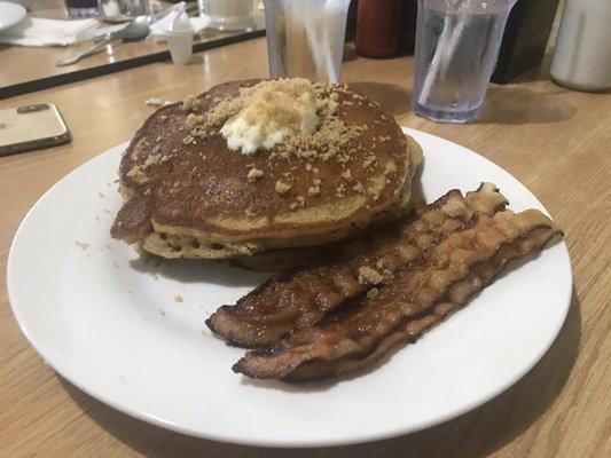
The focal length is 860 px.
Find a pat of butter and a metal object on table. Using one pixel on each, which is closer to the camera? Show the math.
Pat of butter: at (269, 119), depth ~ 47.3 cm
Metal object on table: at (107, 39), depth ~ 87.5 cm
Comparison: 47.3 < 87.5
Closer to the camera: pat of butter
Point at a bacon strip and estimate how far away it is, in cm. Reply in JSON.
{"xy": [405, 301], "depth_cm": 41.8}
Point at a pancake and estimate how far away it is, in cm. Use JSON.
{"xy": [260, 183], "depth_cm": 45.2}
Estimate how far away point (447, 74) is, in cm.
67.7
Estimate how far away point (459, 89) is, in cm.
68.6
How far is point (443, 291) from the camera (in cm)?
42.0
